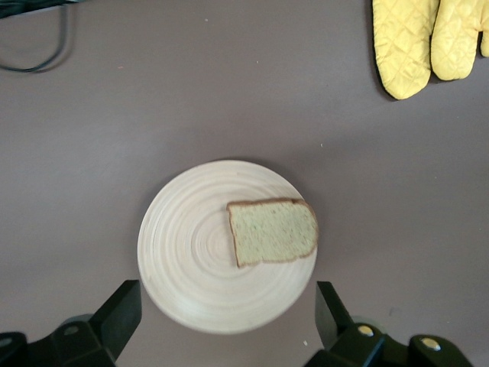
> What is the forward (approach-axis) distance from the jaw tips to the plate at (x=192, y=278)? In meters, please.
In the pointing direction, the distance still to close between the jaws and the plate at (x=192, y=278) is 0.348 m.
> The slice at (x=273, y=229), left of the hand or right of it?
To bring the tool in line with the slice at (x=273, y=229), nudge it right.
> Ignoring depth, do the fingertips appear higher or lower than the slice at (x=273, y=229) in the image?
In the image, the fingertips appear lower than the slice at (x=273, y=229).
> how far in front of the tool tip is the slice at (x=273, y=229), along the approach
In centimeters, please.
In the gripper's forward direction, the gap from the tips to the slice at (x=273, y=229) measures 32.9 cm.
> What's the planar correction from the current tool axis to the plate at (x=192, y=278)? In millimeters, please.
To line the gripper up with the plate at (x=192, y=278) in its own frame, it should move 86 mm left and 131 mm down.
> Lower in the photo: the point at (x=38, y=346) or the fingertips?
The point at (x=38, y=346) is lower in the photo.
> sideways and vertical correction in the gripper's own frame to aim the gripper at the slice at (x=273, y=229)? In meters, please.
In gripper coordinates, pointing the fingers straight at the slice at (x=273, y=229) calls for a shift of 0.055 m right and 0.038 m down.
